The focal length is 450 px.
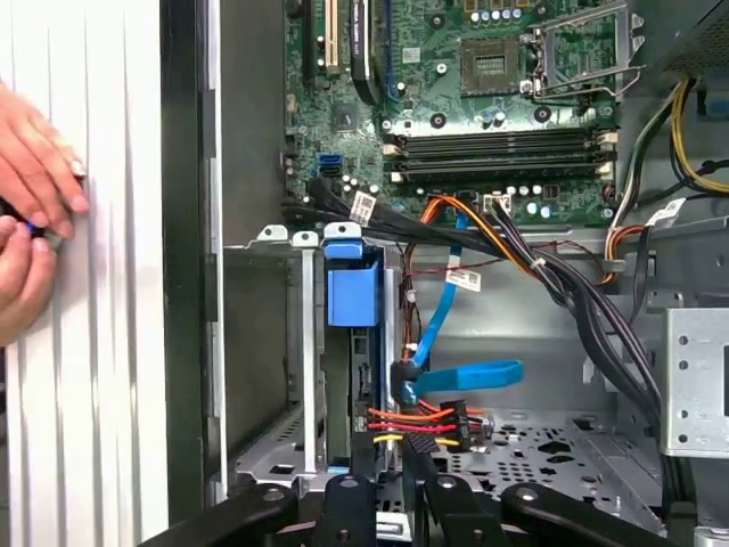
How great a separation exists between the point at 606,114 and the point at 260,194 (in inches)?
9.85

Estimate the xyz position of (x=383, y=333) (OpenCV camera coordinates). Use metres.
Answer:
(0.010, 0.026, 0.220)

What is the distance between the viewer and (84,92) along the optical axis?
0.416m

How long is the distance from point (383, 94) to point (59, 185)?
29.9 centimetres

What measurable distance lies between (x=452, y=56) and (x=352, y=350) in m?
0.248

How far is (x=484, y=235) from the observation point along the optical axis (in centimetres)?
29.3

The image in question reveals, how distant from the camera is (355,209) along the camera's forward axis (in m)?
0.283

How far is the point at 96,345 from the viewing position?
1.375 ft

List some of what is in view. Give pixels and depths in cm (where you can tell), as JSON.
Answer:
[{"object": "blue data cable", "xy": [456, 375]}, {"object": "metal drive cage", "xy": [275, 342], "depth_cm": 34.0}, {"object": "power connector", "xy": [447, 413], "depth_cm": 21.8}, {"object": "disk", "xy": [357, 370], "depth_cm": 21.6}]

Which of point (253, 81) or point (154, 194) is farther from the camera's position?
point (154, 194)

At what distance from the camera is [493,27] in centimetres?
33.3

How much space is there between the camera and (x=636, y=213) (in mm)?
323

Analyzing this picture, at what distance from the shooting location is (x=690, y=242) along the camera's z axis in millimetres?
224

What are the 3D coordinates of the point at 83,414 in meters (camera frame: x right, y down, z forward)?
(-0.262, 0.126, 0.420)

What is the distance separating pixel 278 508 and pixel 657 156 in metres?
0.351

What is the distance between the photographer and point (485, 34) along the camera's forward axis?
33.4 cm

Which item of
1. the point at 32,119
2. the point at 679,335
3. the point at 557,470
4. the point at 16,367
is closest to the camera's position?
the point at 679,335

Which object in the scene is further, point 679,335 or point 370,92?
point 370,92
